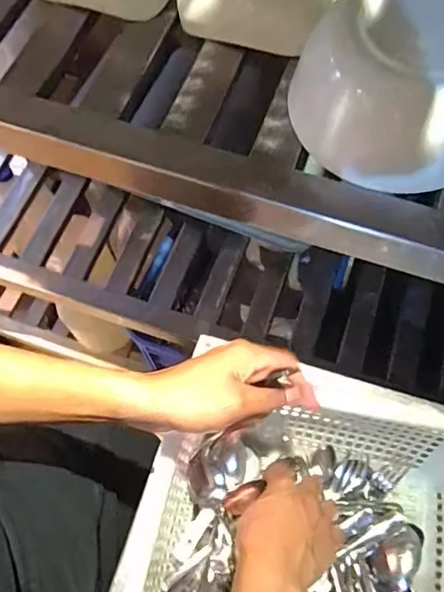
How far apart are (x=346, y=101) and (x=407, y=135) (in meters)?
0.061

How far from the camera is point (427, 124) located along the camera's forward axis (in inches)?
14.54

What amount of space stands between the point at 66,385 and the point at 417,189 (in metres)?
0.320

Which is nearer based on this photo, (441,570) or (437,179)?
(437,179)

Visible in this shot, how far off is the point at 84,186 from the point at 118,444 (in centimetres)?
49.6

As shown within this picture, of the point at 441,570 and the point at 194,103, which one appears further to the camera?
the point at 441,570

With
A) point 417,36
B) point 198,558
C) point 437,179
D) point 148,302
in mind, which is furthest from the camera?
point 148,302

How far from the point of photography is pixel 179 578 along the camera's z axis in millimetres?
504

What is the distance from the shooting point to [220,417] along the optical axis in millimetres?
392

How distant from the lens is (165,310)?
2.767ft

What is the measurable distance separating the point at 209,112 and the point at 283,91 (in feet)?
0.235

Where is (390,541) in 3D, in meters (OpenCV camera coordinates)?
(0.181, 0.265, 0.529)

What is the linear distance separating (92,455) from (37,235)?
0.434 meters

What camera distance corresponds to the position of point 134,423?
394 mm

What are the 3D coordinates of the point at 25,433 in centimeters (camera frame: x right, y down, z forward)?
(-21.6, 15.1, 55.3)

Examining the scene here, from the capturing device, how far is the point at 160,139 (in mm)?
439

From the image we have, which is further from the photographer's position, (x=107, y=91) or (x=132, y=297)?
(x=132, y=297)

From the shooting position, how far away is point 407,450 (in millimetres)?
557

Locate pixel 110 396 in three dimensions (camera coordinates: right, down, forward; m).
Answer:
(-0.086, 0.078, 0.388)

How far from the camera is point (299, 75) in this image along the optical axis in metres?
0.447

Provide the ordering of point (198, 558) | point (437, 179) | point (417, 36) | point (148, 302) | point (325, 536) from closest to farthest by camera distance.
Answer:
1. point (417, 36)
2. point (437, 179)
3. point (325, 536)
4. point (198, 558)
5. point (148, 302)

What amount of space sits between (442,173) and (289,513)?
31.9 cm

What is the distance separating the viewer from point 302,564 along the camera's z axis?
413 mm
